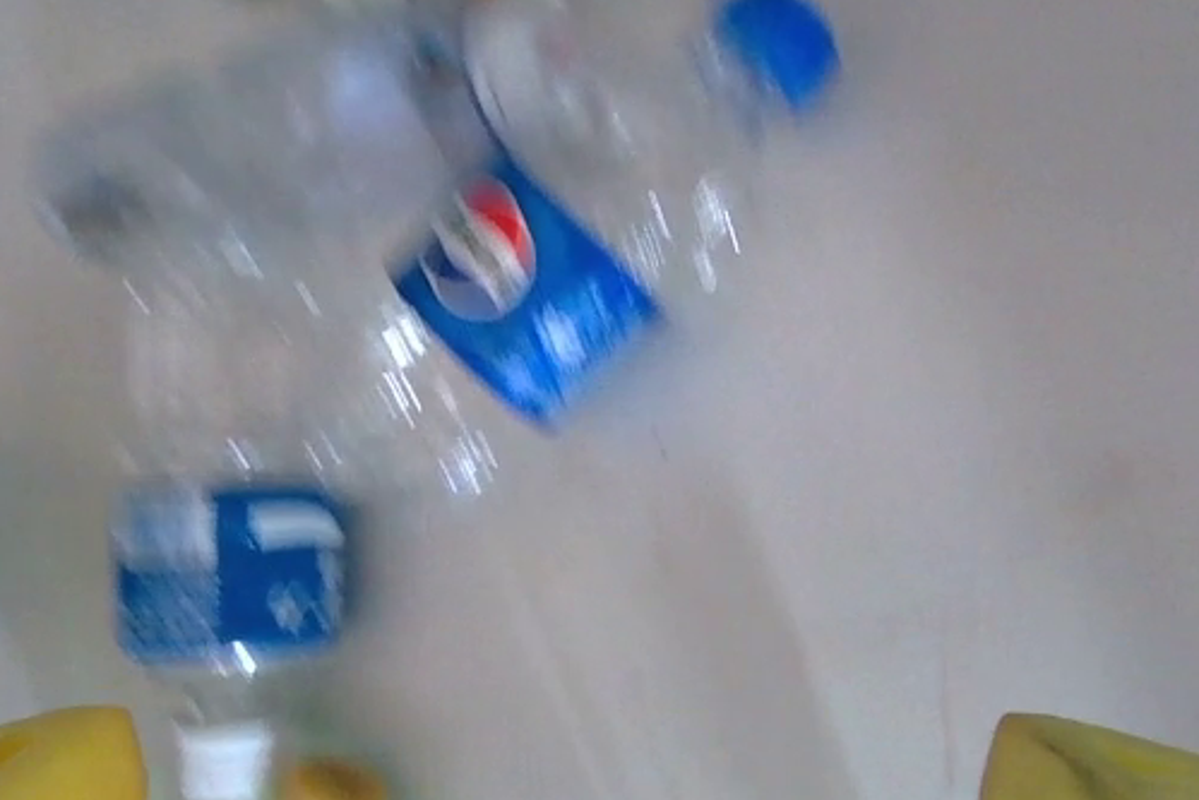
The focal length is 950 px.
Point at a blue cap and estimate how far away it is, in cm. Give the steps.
Position in the image: (772, 25)
Opposite edges: (747, 67), (811, 2)
Size in pixels = sqrt((811 - 747)^2 + (67 - 2)^2) = 91 px
Actual size: about 2.1 cm
Depth = focal length * actual size / size in pixels = 950 * 2.1 / 91 = 21.9 cm
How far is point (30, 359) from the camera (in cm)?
37.3
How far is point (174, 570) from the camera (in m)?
0.245
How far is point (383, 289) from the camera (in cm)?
29.2
